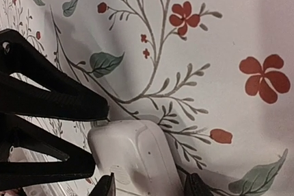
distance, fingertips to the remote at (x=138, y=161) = 12 mm.
